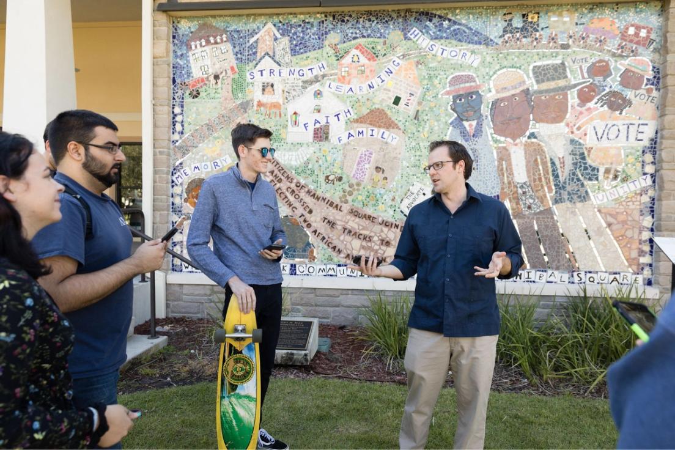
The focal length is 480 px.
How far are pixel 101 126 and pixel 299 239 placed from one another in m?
4.28

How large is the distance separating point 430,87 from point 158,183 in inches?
152

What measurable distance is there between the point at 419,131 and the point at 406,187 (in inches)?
29.5

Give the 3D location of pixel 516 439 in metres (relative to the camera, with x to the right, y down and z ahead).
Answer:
(1.39, 1.66, 3.69)

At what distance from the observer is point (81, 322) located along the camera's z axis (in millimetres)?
1989

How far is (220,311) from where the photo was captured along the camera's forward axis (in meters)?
6.27

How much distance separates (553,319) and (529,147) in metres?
2.13

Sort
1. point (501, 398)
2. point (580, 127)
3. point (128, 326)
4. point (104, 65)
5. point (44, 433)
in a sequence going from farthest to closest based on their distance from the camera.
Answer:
point (104, 65)
point (580, 127)
point (501, 398)
point (128, 326)
point (44, 433)

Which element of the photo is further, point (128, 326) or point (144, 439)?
point (144, 439)

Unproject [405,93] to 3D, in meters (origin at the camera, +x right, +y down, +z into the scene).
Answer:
(0.88, -1.72, 6.23)

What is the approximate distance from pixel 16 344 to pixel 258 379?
1.95 metres

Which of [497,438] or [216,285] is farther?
[216,285]

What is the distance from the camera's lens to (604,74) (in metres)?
5.93

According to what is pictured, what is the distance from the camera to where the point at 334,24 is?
633 centimetres

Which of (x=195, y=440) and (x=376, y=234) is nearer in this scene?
(x=195, y=440)

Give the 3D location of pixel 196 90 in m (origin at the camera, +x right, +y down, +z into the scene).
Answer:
(-1.93, -1.84, 6.54)

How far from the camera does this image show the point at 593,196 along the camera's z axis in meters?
5.93

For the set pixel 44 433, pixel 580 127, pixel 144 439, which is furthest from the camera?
pixel 580 127

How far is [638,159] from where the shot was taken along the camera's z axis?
19.2 feet

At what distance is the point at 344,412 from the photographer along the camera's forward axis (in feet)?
13.4

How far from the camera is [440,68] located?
6180 millimetres

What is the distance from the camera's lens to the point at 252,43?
21.2ft

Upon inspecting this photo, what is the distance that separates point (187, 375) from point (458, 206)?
3314 mm
